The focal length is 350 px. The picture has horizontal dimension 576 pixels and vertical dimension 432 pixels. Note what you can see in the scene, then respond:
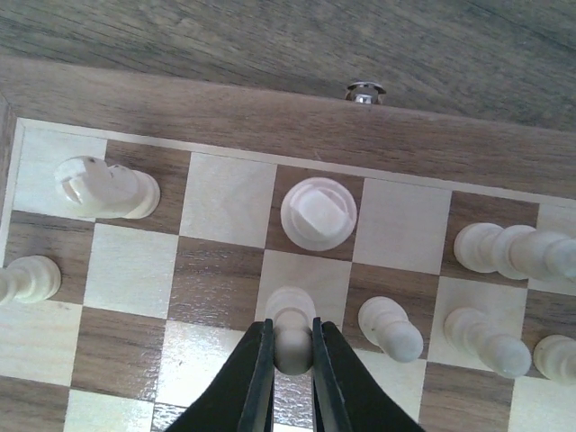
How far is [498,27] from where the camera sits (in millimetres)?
146

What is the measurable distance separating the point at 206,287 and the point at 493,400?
10.7cm

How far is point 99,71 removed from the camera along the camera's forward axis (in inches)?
4.90

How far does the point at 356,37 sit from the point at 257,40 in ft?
0.137

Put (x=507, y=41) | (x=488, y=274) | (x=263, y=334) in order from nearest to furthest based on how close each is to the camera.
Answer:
(x=263, y=334), (x=488, y=274), (x=507, y=41)

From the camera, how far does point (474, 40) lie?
0.146 m

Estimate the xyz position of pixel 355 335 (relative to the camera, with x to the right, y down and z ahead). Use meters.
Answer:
(0.024, 0.041, 0.122)

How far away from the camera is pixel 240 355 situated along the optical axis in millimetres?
71

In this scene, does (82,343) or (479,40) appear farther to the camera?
(479,40)

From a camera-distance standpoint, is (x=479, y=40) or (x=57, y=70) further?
(x=479, y=40)

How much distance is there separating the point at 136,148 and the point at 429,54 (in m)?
0.124

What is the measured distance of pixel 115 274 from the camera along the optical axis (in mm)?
124

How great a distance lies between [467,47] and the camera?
0.146m

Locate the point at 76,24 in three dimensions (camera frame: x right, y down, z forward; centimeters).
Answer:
(-9.1, -8.2, 15.0)

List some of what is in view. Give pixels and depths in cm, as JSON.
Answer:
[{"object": "pale pawn", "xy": [288, 304], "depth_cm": 10.4}, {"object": "board", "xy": [224, 105], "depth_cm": 12.3}]

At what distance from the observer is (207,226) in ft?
0.404

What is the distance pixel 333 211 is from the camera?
0.223 ft

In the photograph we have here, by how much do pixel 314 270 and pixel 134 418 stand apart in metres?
0.082
